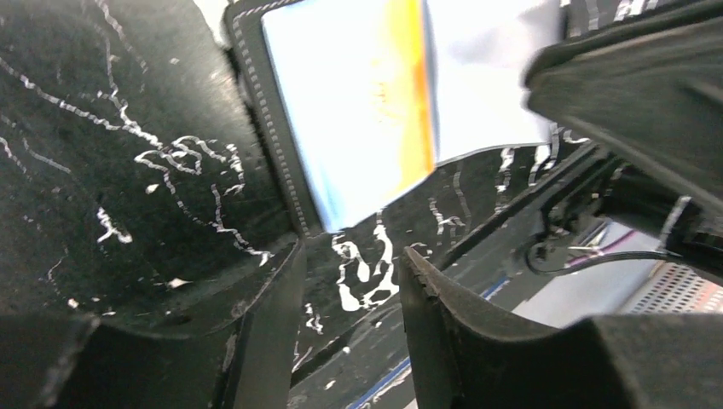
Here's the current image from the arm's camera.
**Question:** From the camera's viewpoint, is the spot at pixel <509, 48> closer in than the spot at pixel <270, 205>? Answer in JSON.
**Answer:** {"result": false}

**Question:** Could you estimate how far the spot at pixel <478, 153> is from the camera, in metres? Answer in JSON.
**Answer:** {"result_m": 0.228}

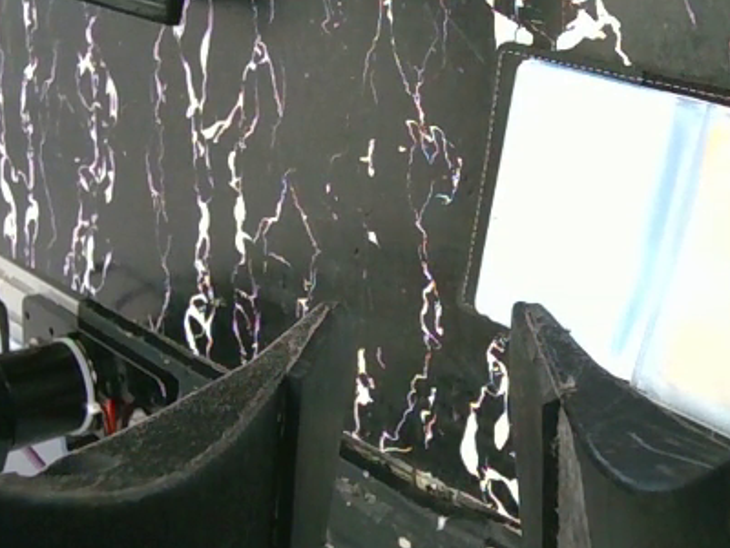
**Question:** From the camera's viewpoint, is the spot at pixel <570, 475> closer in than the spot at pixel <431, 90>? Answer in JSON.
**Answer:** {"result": true}

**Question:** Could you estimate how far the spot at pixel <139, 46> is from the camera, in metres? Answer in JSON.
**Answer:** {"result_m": 0.466}

